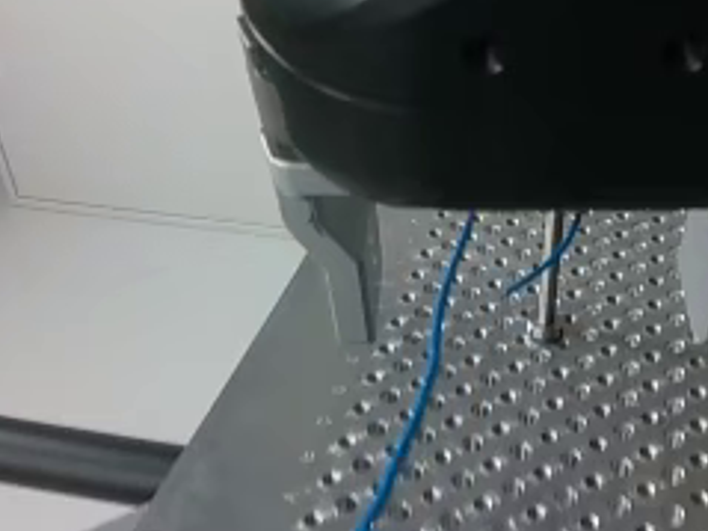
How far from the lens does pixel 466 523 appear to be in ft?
1.084

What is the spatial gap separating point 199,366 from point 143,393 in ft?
0.305

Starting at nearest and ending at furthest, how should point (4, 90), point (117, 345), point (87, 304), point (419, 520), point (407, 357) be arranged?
point (419, 520), point (407, 357), point (117, 345), point (87, 304), point (4, 90)

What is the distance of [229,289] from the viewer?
64.00 inches

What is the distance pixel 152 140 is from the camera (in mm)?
1696

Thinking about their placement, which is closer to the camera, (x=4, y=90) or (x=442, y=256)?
(x=442, y=256)

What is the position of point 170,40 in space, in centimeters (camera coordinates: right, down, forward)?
(-30.2, -37.5, 155.2)

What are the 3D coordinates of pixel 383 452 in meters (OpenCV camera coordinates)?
(0.012, 0.075, 0.363)

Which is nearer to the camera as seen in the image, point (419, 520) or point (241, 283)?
point (419, 520)

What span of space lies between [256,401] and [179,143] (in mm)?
1347

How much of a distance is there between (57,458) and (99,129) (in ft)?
4.541

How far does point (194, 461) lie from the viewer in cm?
36.7

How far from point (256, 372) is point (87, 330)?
3.999ft

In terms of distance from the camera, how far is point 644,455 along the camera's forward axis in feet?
1.163

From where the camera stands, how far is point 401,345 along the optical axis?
1.368ft

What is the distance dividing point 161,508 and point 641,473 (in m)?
0.184

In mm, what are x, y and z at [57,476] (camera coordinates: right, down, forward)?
(-128, 92, 415)

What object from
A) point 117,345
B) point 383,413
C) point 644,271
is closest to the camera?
point 383,413

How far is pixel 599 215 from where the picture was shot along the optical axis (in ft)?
1.630

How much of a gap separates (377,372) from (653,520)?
0.136m

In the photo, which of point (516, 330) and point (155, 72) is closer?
point (516, 330)

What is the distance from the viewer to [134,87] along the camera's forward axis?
1637 mm

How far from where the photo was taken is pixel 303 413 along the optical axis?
38.5cm
